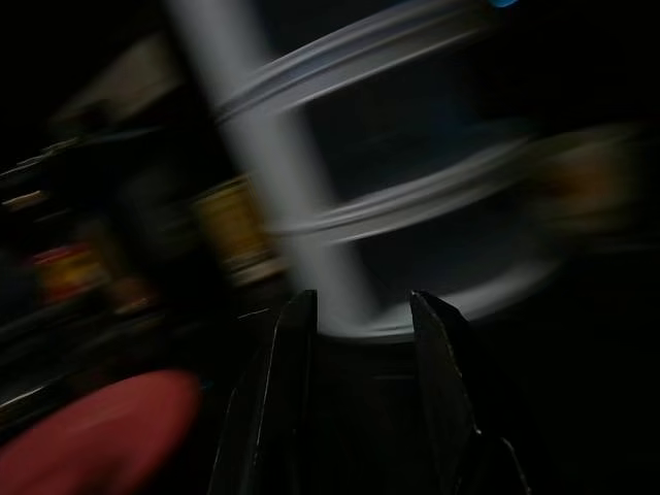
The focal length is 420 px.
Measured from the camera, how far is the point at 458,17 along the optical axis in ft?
0.874

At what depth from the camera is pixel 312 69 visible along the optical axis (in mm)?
275

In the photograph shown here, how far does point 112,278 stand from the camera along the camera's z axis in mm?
516

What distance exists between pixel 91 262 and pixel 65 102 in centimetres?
49.2

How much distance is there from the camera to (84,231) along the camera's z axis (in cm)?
48.7

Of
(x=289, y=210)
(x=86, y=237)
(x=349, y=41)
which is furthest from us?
(x=86, y=237)

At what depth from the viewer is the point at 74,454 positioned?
1.124 ft

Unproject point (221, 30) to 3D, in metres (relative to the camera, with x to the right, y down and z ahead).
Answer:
(-0.074, -0.144, 0.292)

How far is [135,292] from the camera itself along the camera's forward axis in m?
0.521

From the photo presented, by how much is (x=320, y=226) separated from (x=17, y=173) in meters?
0.357

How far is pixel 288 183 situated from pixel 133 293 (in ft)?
1.034

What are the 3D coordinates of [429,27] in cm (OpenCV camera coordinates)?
(6.5, -13.2, 26.4)

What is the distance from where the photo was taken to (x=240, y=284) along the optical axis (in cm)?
59.7

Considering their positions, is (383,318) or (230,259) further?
(230,259)

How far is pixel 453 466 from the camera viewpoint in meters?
0.068

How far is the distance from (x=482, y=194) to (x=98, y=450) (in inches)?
14.11

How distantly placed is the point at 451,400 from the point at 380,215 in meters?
0.229

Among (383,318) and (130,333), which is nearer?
(383,318)

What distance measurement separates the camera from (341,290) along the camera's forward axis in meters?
0.330

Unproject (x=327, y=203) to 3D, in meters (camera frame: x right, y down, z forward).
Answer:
(0.000, -0.025, 0.304)

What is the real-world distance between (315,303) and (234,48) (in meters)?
0.247

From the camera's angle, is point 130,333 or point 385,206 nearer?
point 385,206

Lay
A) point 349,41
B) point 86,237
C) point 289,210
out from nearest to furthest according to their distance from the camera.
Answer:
1. point 349,41
2. point 289,210
3. point 86,237
